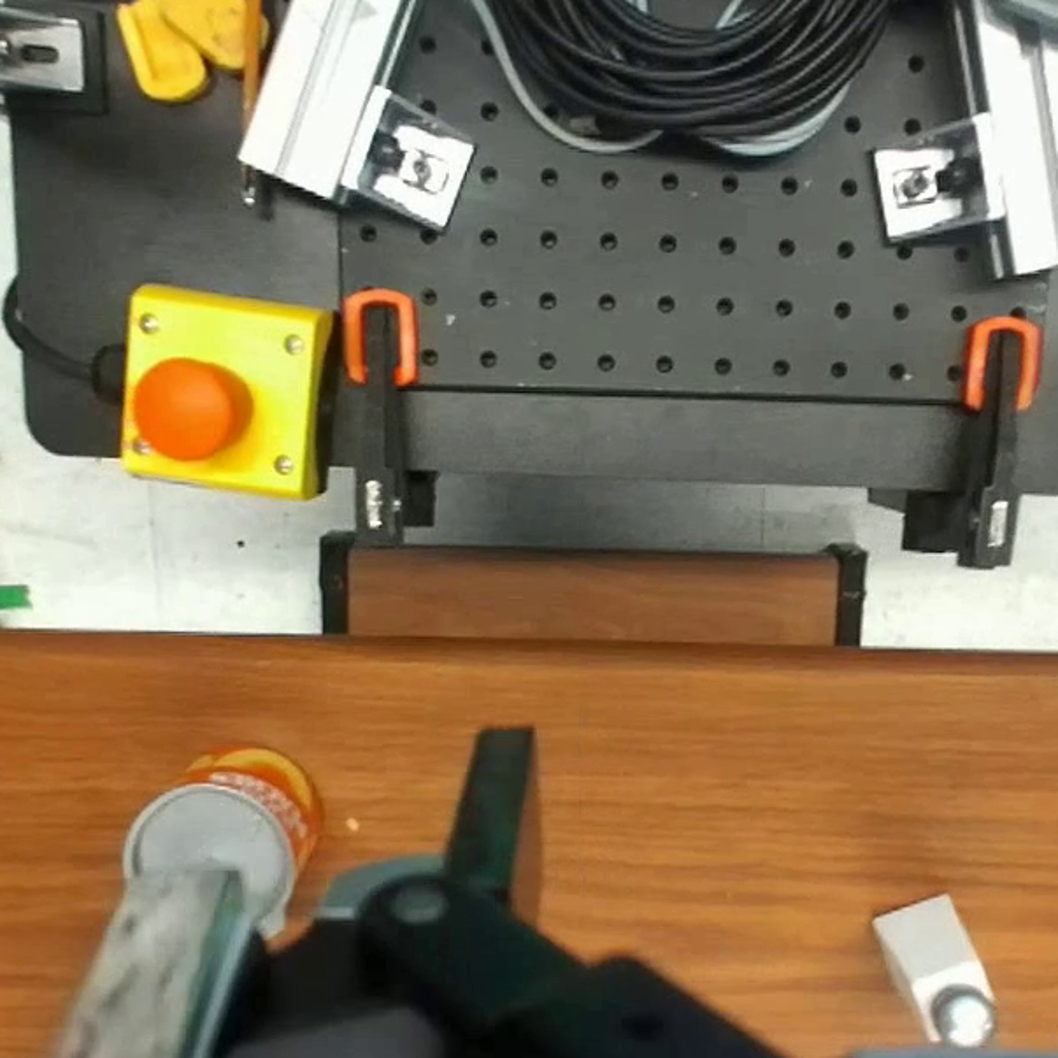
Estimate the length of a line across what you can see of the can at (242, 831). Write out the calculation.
Actual span ≈ 6.2 cm
Opposite edges: (159, 796), (307, 860)
Apparent span = sqrt((307 - 159)^2 + (860 - 796)^2) = 161 px
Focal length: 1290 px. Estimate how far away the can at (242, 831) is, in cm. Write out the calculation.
Depth = focal length * actual span / apparent span = 1290 * 6.2 / 161 = 49.7 cm
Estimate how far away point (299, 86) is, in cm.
49.9
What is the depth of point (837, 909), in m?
0.582
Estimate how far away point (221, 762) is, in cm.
54.7
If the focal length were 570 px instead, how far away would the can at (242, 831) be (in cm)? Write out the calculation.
Depth = focal length * actual span / apparent span = 570 * 6.2 / 161 = 22.0 cm
